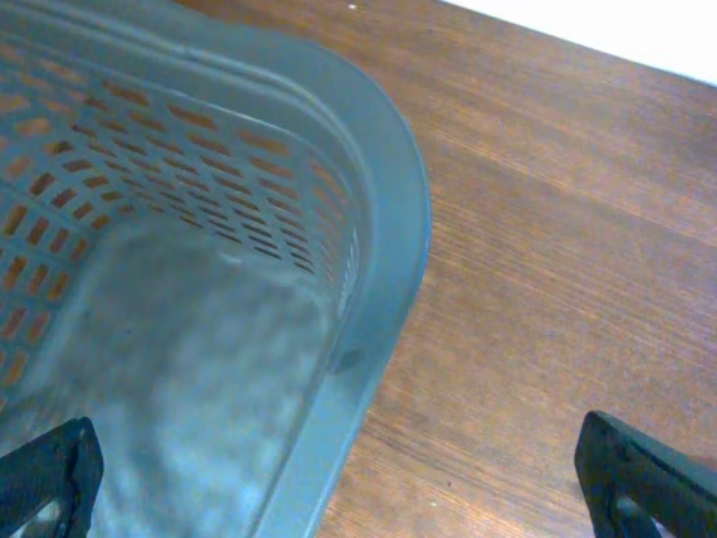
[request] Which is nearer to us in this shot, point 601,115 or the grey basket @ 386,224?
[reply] the grey basket @ 386,224
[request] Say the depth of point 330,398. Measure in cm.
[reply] about 13.4 cm
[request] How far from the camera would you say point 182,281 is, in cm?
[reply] about 41.3 cm
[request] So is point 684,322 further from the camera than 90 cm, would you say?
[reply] no
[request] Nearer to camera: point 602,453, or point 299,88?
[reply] point 602,453
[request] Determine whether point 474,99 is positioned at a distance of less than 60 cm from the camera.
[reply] yes
